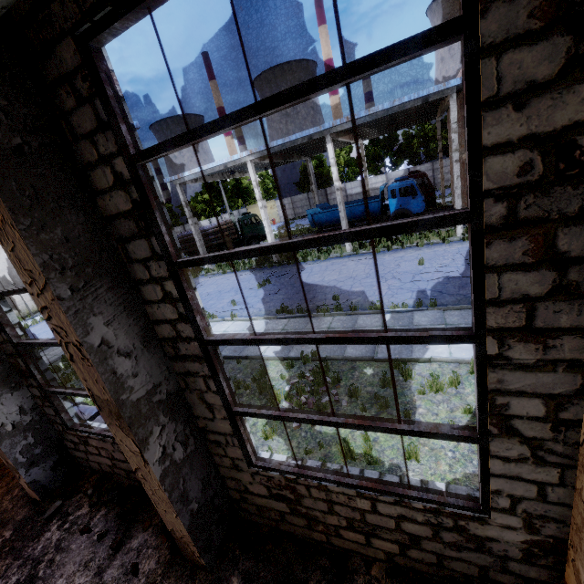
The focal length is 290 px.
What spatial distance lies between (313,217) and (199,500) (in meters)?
21.8

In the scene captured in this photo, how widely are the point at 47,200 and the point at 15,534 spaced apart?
688cm

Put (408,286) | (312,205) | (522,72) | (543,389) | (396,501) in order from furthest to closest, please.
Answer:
(312,205), (408,286), (396,501), (543,389), (522,72)

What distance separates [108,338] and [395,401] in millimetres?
6292

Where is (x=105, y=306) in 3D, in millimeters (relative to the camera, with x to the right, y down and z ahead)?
(-1996, 151, 3123)

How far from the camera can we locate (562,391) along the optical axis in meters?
2.19

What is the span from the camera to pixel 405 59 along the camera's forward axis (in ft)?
5.97

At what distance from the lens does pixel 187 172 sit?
73.9 ft

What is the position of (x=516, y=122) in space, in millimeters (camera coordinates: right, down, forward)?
(1296, -975, 1683)

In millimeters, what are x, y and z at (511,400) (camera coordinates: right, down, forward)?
(1770, 872, 2355)

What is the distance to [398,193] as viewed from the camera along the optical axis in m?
20.6

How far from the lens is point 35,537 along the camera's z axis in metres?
5.41

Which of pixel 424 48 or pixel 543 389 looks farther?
pixel 543 389

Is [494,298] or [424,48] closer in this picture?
[424,48]

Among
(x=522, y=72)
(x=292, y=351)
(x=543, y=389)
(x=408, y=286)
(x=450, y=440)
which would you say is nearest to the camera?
(x=522, y=72)

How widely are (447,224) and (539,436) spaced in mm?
1935

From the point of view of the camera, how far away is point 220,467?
14.5 ft

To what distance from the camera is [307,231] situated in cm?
3344

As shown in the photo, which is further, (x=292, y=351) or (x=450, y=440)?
(x=292, y=351)

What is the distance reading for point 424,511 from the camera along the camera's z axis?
10.6 ft

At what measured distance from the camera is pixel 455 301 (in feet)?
35.2

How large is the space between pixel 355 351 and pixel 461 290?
5431 millimetres

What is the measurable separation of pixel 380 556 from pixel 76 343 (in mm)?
4559
